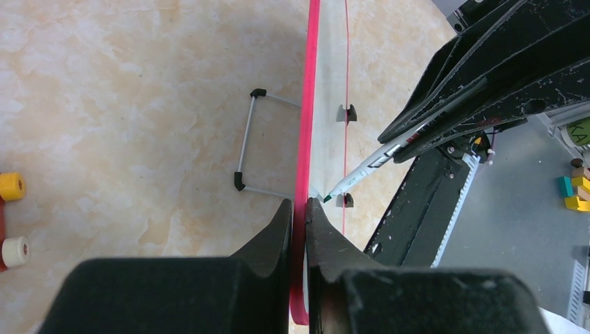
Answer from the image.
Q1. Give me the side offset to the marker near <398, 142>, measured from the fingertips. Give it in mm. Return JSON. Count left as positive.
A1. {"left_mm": -62}

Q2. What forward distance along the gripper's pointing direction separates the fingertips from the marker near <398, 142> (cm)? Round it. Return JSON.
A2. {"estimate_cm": 5}

